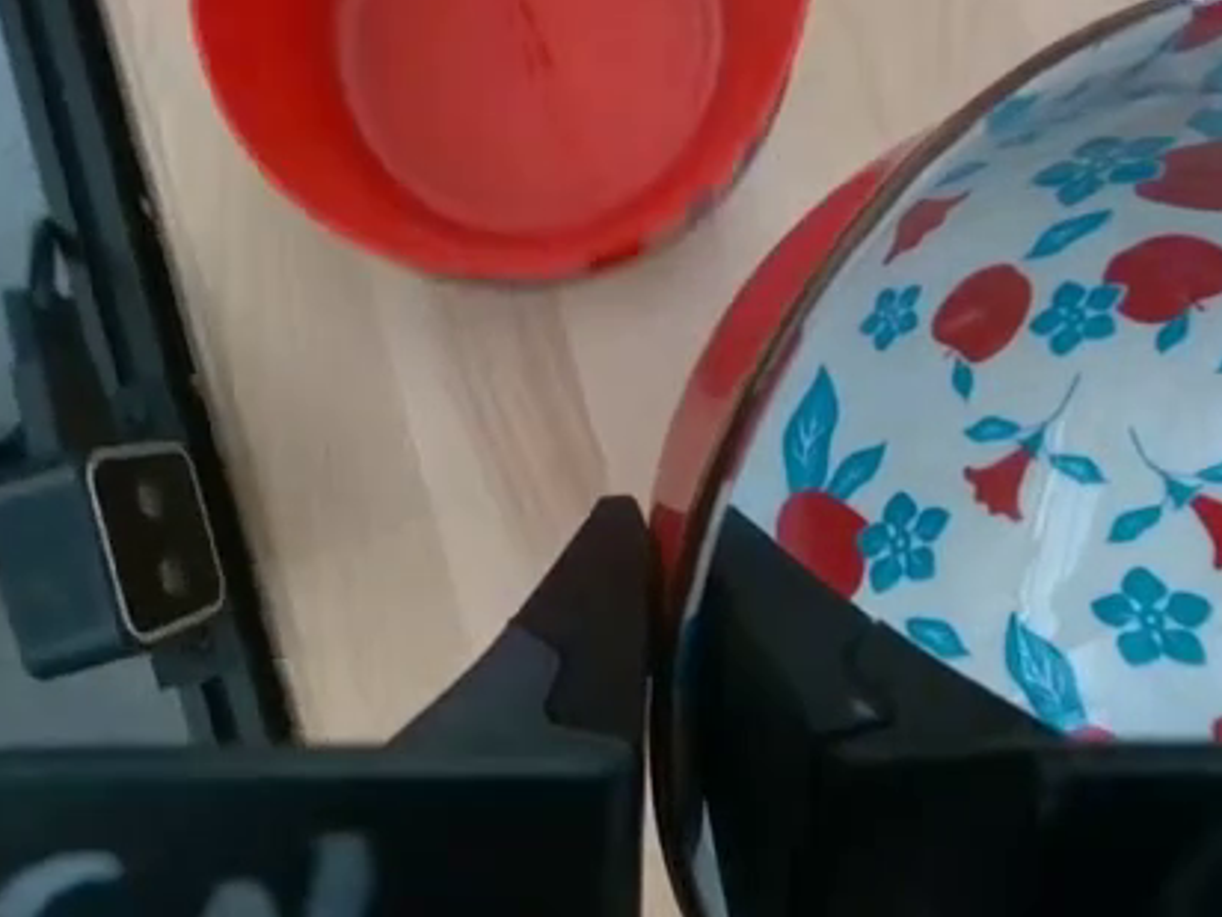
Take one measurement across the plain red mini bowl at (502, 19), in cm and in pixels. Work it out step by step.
Real size: about 11.7 cm
Edge pixels: (206, 65), (790, 65)
Apparent size = 790 - 206 = 584 px
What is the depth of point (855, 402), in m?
0.13
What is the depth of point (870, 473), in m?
0.13
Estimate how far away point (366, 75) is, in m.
0.23
